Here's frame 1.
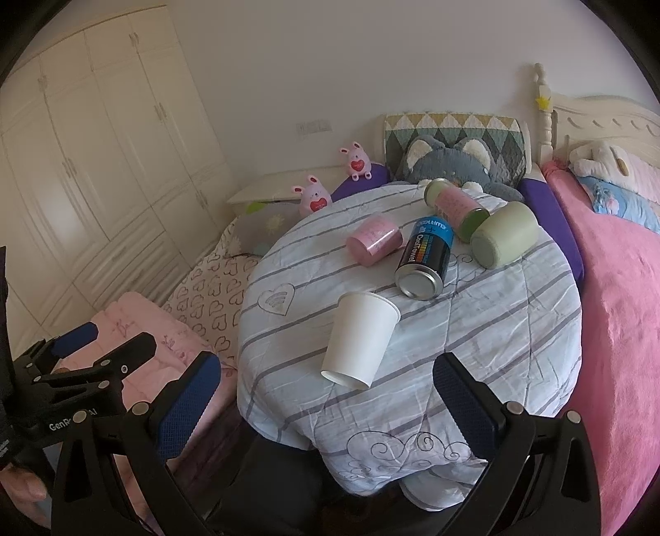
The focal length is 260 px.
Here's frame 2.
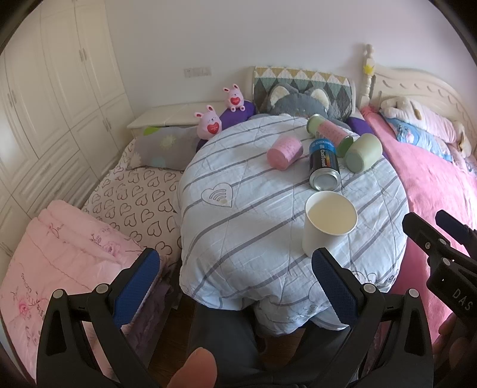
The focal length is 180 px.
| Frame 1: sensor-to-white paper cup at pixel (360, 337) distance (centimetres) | 24.1 |
